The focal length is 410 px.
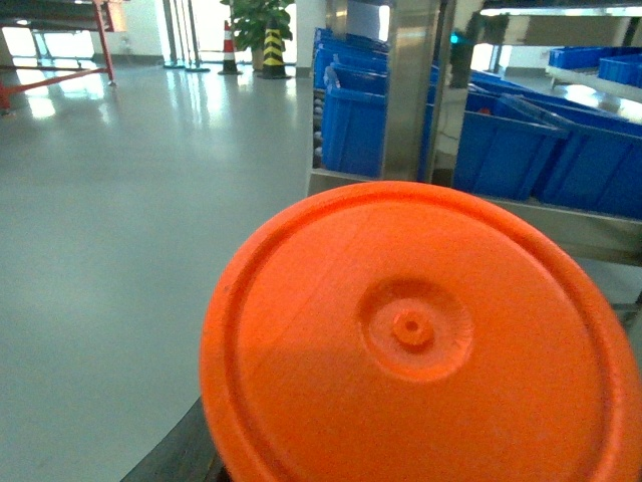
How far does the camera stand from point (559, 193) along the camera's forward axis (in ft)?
2.896

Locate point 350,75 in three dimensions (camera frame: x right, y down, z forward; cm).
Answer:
(5.7, -45.2, 104.4)

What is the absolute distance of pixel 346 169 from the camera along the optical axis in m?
0.840

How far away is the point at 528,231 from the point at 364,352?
0.122 feet

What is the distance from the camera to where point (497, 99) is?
1064 mm

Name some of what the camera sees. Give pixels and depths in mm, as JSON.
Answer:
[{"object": "orange round lid", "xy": [421, 342], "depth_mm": 71}]

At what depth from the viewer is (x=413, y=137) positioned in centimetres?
69.8

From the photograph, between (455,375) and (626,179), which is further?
(626,179)

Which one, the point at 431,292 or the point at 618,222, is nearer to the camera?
the point at 431,292

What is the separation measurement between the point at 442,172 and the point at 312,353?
0.650 m

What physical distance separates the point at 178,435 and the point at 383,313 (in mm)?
44

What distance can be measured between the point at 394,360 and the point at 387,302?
0.42 inches

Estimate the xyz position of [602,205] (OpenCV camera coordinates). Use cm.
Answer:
(62.1, -10.2, 90.8)

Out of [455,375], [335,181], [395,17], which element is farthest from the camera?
[335,181]

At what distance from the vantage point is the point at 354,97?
756 millimetres

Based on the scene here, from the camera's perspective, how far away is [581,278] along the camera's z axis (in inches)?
2.83

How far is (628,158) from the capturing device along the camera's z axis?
844 millimetres

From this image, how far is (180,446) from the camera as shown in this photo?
71 mm
